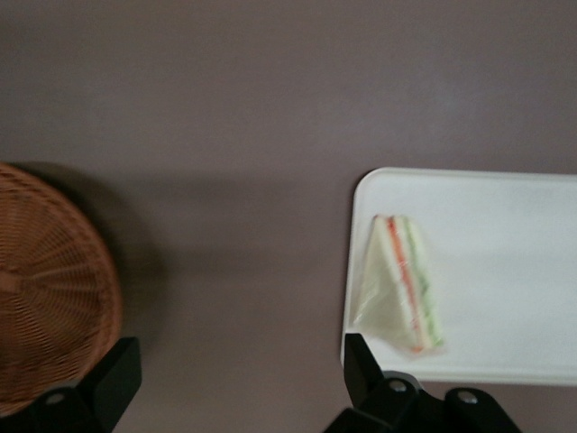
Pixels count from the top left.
the tray located at (505, 271) to the basket located at (45, 299) dist ... 55.8cm
sensor-to-surface at (238, 299) distance ... 43.3cm
estimated depth of the tray located at (505, 271) ... 42.3cm
spatial distance the surface at (141, 138) to the surface at (336, 232) ... 24.8cm
the basket located at (45, 299) z-depth ... 41.8cm
range to the surface at (336, 232) ... 41.6cm
the surface at (81, 162) distance from lens ... 40.0cm
the surface at (469, 136) depth ... 39.4cm
